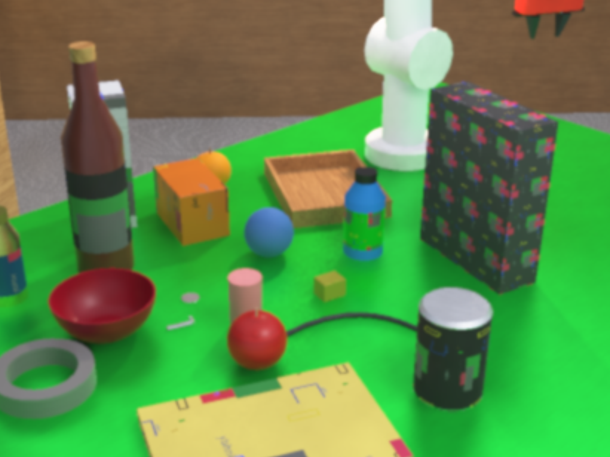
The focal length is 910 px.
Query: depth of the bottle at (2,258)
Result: About 109.2 cm from the camera.
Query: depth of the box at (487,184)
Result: About 112.4 cm from the camera.
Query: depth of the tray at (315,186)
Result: About 143.2 cm from the camera.
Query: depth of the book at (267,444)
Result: About 88.3 cm from the camera.
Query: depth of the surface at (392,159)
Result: About 148.0 cm from the camera.
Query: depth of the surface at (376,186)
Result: About 120.0 cm from the camera.
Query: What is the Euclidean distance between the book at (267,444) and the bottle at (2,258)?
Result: Approximately 42.5 cm.
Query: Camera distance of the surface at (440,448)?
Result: I'd estimate 90.0 cm.
